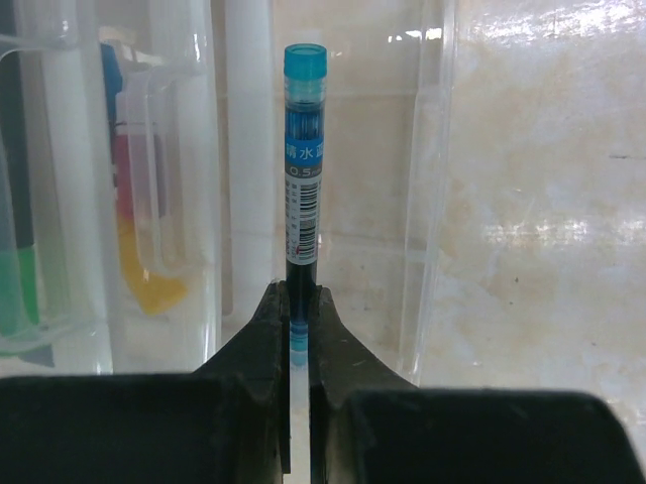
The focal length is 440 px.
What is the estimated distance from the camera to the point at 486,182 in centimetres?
22.2

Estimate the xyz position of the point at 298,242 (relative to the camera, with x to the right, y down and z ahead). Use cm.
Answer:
(-0.7, 0.0, 12.3)

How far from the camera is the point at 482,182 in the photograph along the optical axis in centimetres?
22.2

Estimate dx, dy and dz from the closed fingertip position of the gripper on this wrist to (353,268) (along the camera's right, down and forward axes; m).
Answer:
(0.025, -0.004, 0.104)

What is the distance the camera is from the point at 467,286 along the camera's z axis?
236mm

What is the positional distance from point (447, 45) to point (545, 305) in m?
0.138

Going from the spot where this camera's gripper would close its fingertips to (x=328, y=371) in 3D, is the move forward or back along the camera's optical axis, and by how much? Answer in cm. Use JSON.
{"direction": "back", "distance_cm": 7.1}

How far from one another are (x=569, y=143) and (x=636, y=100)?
3.0cm

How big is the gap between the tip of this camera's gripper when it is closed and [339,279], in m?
0.109

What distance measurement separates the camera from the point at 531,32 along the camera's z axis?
0.662ft

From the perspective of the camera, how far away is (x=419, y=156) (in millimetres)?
228

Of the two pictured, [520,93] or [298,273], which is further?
[520,93]

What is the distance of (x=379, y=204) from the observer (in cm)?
24.0

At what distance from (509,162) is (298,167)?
146 millimetres

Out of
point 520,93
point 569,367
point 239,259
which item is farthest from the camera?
point 239,259

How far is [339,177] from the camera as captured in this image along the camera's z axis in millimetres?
243

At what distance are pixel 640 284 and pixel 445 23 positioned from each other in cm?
15.5

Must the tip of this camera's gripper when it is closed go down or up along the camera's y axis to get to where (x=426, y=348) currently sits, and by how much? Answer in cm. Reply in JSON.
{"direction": "down", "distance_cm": 4.1}

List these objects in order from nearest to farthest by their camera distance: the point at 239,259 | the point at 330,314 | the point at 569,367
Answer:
the point at 330,314 → the point at 569,367 → the point at 239,259

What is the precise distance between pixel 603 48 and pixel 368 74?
104 mm

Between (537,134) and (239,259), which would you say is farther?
(239,259)

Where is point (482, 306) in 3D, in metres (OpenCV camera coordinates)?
(0.085, 0.034, 0.236)

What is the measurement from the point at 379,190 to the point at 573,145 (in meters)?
0.093

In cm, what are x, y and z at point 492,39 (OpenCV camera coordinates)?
(7.9, -9.5, 20.7)

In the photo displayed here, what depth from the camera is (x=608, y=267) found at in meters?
0.214

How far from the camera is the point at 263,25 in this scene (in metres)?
0.237

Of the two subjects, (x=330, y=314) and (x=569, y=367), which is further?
(x=569, y=367)
